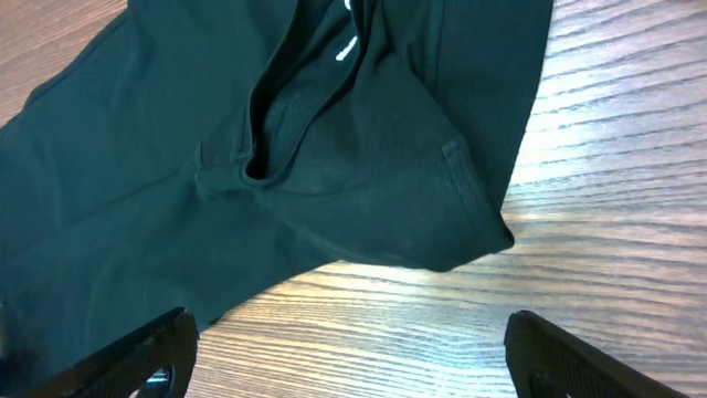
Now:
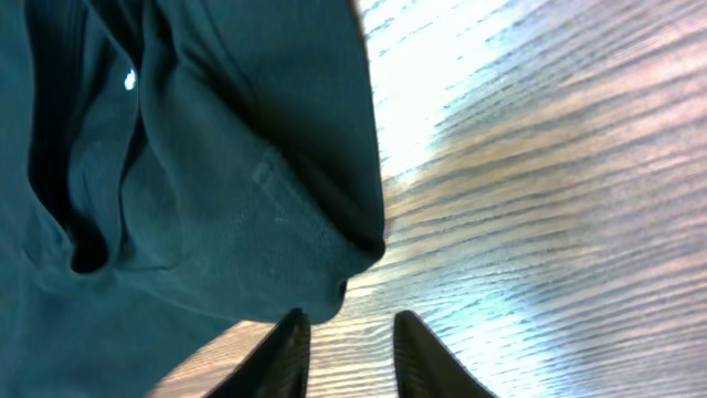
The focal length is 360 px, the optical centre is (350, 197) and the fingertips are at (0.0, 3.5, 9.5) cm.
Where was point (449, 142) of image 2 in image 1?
[590, 212]
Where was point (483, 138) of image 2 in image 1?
[622, 219]
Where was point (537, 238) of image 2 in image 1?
[640, 314]
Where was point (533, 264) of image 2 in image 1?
[628, 334]
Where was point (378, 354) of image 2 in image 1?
[456, 362]
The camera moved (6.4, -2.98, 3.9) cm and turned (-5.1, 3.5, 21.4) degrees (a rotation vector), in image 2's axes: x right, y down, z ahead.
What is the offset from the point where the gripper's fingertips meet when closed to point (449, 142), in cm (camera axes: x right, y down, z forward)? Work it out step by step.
Same point in image 1: (590, 212)
Lens distortion: small
With the camera's turn undone = (590, 212) rotated by (5.1, -3.5, -21.4) degrees = (546, 98)
Shift in x = 546 − 449 = 97 px
Pixels from centre = 546 − 350 = 196 px
Depth = (focal length × move right − pixels from centre × move ahead) ÷ shift = (360 × 6.4 − 196 × 3.9) ÷ 97 = (2304 − 764.4) ÷ 97 = 1539.6 ÷ 97 = 15.9 cm
Right of the camera = (x − centre x) × depth ÷ focal length = (449 − 350) × 15.9 ÷ 360 = 4.4 cm
Down from the camera = (y − centre y) × depth ÷ focal length = (142 − 197) × 15.9 ÷ 360 = -2.4 cm
Offset = (right, down, depth) − fingertips = (4.4, -2.4, 15.9) − (0.0, 3.5, 9.5) = (4.4, -5.9, 6.4) cm
Would the fingertips close on that exact spot? no
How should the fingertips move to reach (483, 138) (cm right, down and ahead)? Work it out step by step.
Same point in image 1: (622, 219)
Lens distortion: small
With the camera's turn undone = (622, 219) rotated by (5.1, -3.5, -21.4) degrees = (576, 94)
Shift in x = 576 − 483 = 93 px
Pixels from centre = 576 − 350 = 226 px
Depth = (focal length × move right − pixels from centre × move ahead) ÷ shift = (360 × 6.4 − 226 × 3.9) ÷ 93 = (2304 − 881.4) ÷ 93 = 1422.6 ÷ 93 = 15.3 cm
Right of the camera = (x − centre x) × depth ÷ focal length = (483 − 350) × 15.3 ÷ 360 = 5.7 cm
Down from the camera = (y − centre y) × depth ÷ focal length = (138 − 197) × 15.3 ÷ 360 = -2.5 cm
Offset = (right, down, depth) − fingertips = (5.7, -2.5, 15.3) − (0.0, 3.5, 9.5) = (5.7, -6.0, 5.8) cm
Would the fingertips close on that exact spot? no
